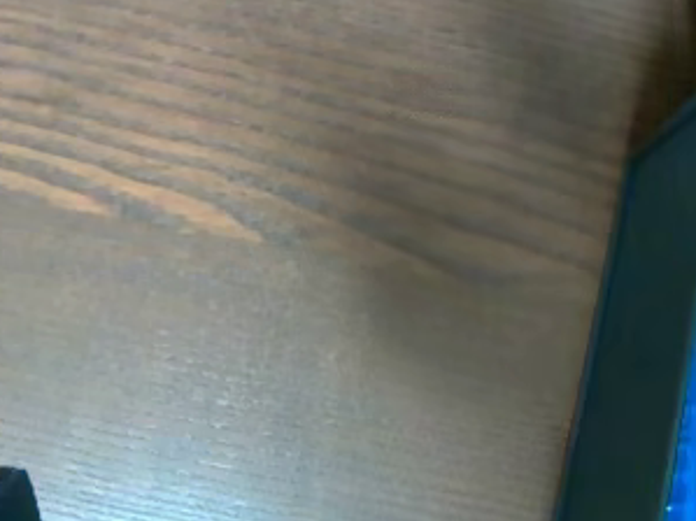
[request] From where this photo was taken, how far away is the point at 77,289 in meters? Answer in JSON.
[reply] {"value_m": 0.300}
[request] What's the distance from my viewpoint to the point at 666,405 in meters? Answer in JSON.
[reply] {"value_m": 0.226}
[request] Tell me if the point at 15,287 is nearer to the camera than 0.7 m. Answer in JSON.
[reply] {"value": true}
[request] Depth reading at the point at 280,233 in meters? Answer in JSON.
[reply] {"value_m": 0.307}
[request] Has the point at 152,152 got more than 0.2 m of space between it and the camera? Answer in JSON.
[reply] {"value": true}
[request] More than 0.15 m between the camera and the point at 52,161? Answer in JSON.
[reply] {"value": true}
